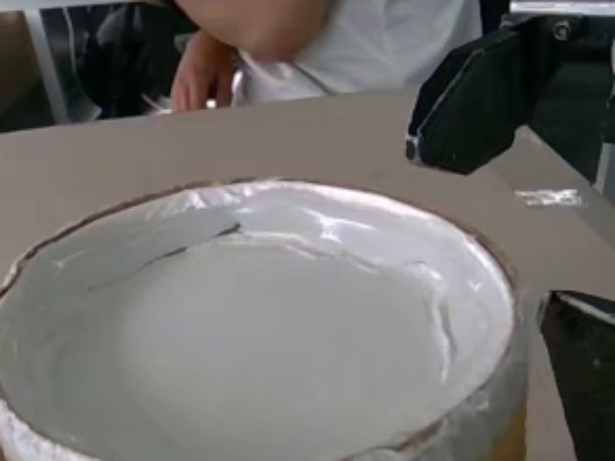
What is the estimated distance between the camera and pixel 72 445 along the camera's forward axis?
0.067 metres

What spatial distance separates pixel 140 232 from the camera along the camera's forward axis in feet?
0.329

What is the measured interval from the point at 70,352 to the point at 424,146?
0.339ft

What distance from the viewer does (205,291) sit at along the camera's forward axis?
0.309 ft

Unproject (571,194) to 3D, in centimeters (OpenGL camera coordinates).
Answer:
(14.2, 1.9, -48.0)

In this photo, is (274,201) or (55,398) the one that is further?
(274,201)

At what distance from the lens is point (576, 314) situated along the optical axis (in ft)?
0.327

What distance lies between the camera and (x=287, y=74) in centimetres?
101.7

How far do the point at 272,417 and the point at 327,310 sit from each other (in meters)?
0.020

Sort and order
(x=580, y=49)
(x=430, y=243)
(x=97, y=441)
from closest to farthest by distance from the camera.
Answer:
(x=97, y=441) → (x=430, y=243) → (x=580, y=49)

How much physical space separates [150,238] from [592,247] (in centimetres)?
35.8

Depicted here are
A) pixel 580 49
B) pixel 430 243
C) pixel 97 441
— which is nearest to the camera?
pixel 97 441

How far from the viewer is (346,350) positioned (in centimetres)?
8.3

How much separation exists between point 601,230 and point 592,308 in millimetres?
362

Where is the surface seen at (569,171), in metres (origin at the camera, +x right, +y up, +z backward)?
(0.151, 0.033, -0.514)

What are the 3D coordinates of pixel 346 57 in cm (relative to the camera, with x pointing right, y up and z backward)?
(4.2, 20.1, -100.6)

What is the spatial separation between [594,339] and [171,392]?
47 millimetres

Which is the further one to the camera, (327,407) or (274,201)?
(274,201)

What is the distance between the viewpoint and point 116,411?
0.073m

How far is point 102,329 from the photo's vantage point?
87 millimetres

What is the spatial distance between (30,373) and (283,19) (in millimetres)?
928

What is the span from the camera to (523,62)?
0.673ft
